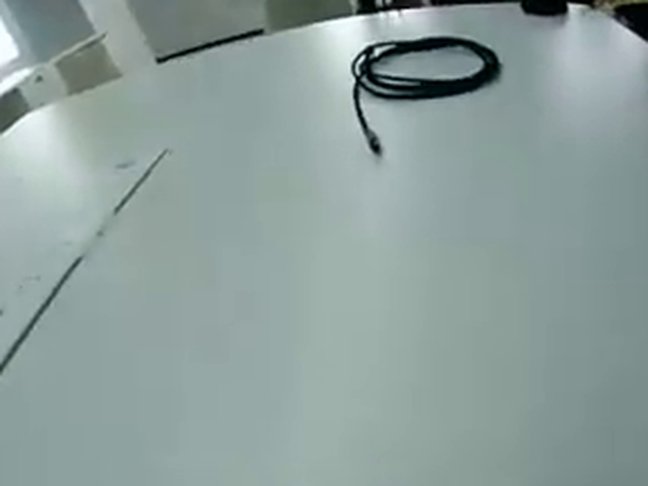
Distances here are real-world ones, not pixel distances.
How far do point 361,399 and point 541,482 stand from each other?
0.078 metres

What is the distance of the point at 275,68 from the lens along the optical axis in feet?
1.863

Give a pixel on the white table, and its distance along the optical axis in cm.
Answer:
(529, 352), 17.9 cm

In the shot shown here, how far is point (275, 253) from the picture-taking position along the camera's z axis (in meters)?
0.263

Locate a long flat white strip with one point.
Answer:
(46, 273)

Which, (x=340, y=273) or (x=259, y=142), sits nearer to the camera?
(x=340, y=273)

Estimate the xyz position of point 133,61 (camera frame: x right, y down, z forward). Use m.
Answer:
(-1.668, -1.793, 4.046)

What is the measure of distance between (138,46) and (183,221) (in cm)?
456.7

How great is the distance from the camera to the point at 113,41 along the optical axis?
379.7 cm

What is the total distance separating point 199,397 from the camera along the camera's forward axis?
192mm

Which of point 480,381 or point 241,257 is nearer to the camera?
point 480,381

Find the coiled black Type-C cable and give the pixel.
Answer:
(419, 70)

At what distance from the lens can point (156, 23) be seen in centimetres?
463.8

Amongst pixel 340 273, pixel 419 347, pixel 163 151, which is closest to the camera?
pixel 419 347

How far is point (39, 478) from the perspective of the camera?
165 millimetres

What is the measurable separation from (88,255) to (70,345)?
0.308 ft

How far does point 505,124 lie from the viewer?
33.4 cm

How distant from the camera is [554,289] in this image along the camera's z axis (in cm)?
20.3

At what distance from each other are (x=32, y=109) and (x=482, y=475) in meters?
3.126

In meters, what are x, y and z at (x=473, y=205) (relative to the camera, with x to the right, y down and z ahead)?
(0.087, -0.023, 0.263)
